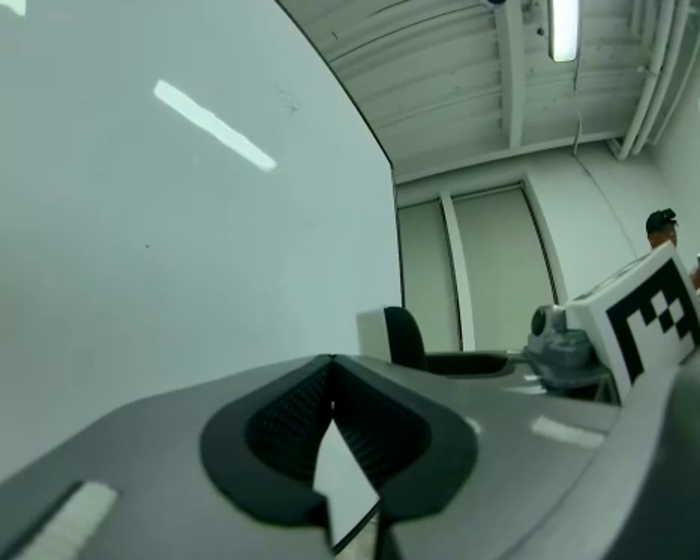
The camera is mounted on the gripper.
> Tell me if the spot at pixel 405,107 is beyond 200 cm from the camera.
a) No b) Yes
a) No
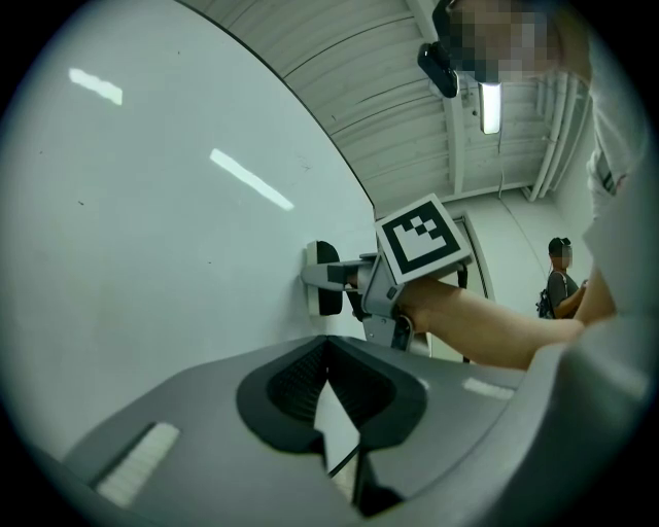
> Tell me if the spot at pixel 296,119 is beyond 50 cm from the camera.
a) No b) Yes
a) No
